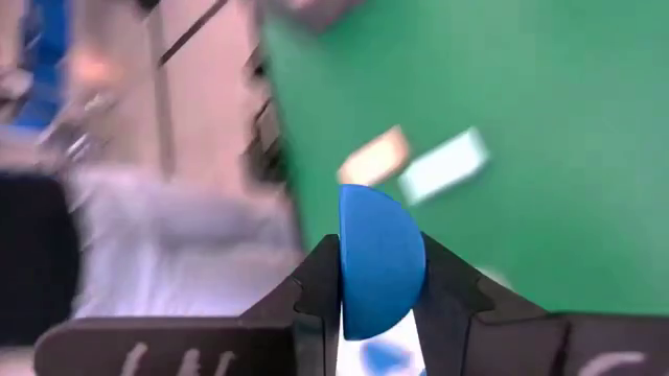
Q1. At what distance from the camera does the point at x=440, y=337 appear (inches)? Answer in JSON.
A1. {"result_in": 3}

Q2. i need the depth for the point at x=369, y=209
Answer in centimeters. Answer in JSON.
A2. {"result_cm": 9}

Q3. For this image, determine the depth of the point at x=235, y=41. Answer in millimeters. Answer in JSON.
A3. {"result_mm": 1635}

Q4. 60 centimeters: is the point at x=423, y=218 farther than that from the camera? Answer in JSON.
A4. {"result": false}

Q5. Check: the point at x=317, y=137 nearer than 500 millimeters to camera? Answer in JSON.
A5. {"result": true}

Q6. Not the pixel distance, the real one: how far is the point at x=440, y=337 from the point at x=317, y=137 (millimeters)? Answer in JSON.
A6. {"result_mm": 329}

